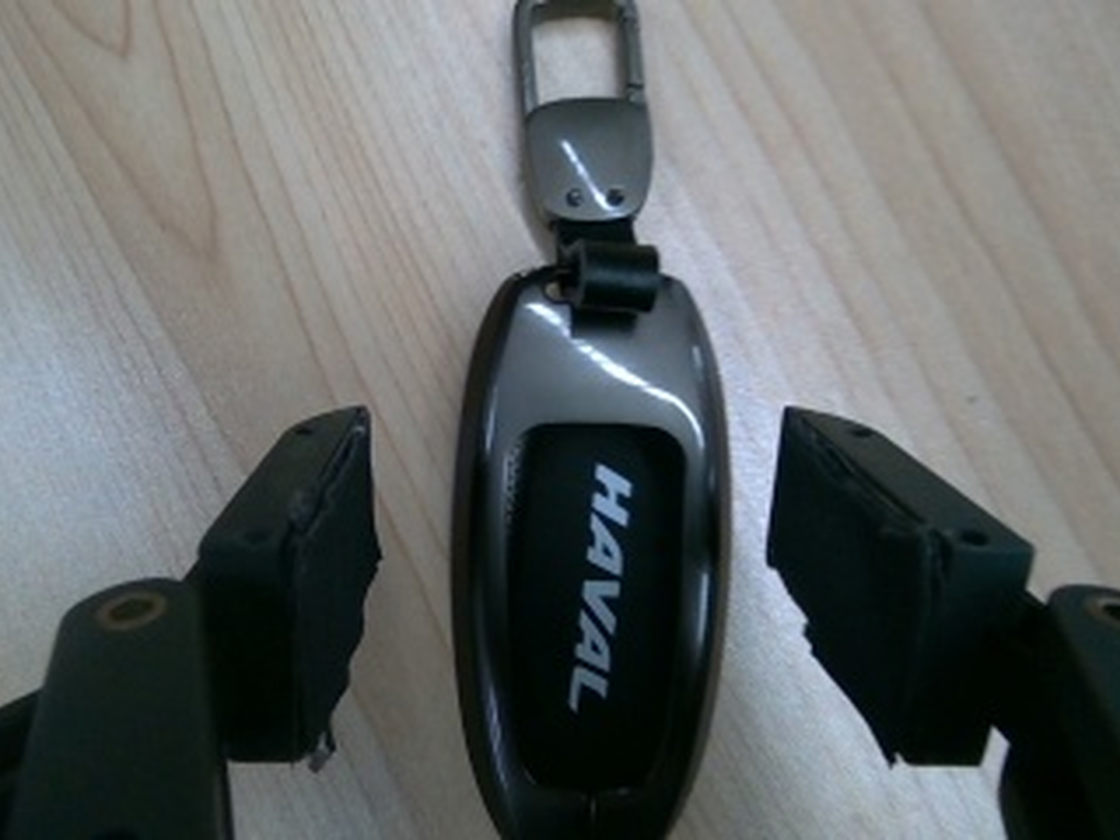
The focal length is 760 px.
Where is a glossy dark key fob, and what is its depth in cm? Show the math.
Location: (589, 491)
Opposite edges: (453, 549), (722, 561)
Apparent size = √((722 - 453)² + (561 - 549)²) = 269 px
True size ≈ 3.9 cm
Depth = focal length · true size / apparent size = 760 · 3.9 / 269 = 11.0 cm
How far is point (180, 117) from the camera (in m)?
0.130
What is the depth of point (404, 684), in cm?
12.5
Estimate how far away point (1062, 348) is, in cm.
12.8
